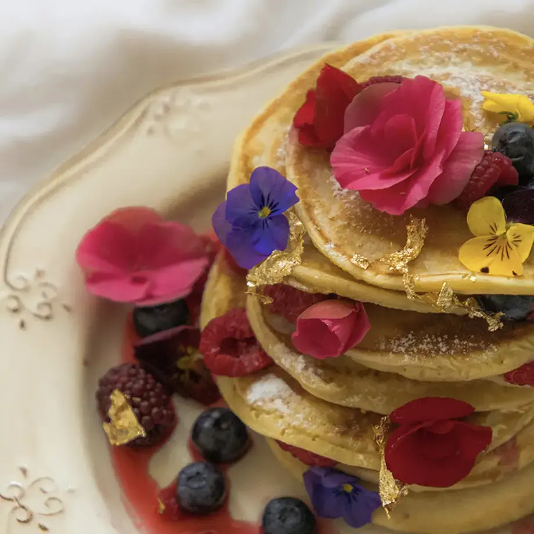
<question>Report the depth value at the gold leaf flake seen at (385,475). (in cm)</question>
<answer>24.7 centimeters.</answer>
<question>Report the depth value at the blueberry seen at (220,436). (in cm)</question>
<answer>28.0 centimeters.</answer>
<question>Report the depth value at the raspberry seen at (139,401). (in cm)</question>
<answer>28.3 centimeters.</answer>
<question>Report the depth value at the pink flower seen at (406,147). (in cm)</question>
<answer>23.2 centimeters.</answer>
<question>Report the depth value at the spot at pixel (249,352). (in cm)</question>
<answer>27.5 centimeters.</answer>
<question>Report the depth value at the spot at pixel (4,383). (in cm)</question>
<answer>27.9 centimeters.</answer>
